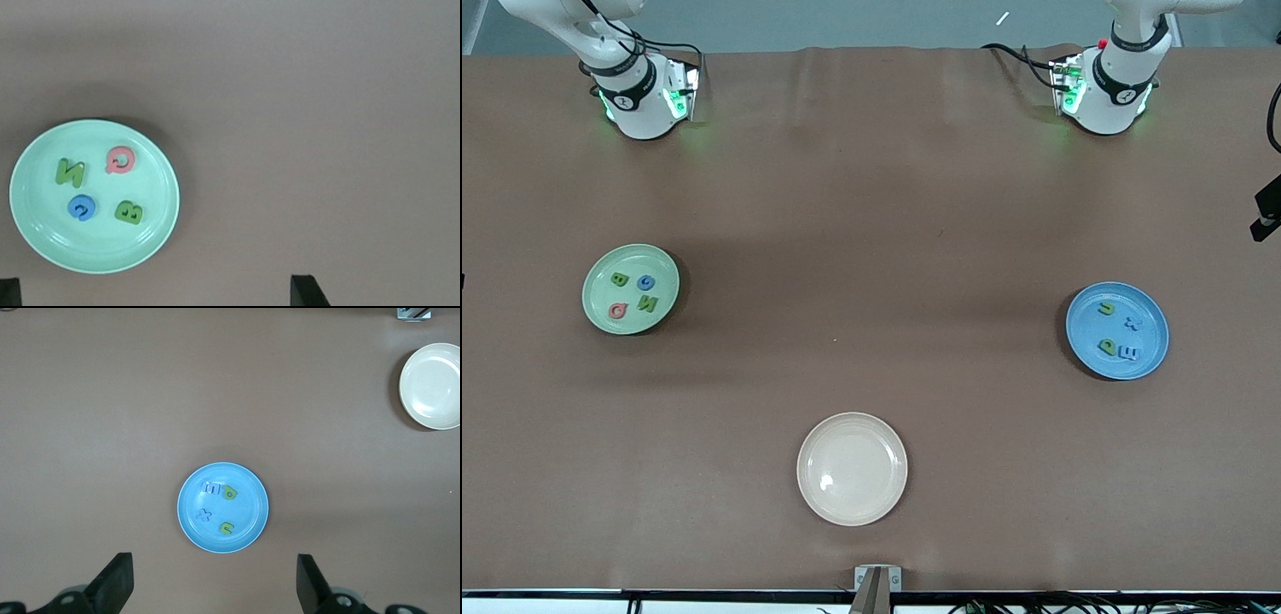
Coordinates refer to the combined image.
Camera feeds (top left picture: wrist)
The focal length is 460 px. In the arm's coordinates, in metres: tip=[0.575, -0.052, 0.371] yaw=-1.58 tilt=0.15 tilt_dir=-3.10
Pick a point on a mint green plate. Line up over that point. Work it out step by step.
Mint green plate: at (43, 229)
Spot straight below the gripper: (170, 85)
Error right in the image ≈ -0.160 m
Error up in the image ≈ -0.173 m
Image right, in the arm's axes = (cos(yaw), sin(yaw)) = (cos(-1.58), sin(-1.58)) = (-0.009, -1.000)
Image up, in the arm's axes = (-sin(yaw), cos(yaw)) = (1.000, -0.009)
Move = error right × image right + error up × image up = -0.160 × (-0.009, -1.000) + (-0.173) × (1.000, -0.009) = (-0.172, 0.162) m
Target = tip + move = (0.575, -0.052) + (-0.172, 0.162) = (0.403, 0.110) m
Distance to move = √((-0.172)² + 0.162²) = 0.236 m
Lined up already (within 0.02 m)? 0.236 ≥ 0.02, so no
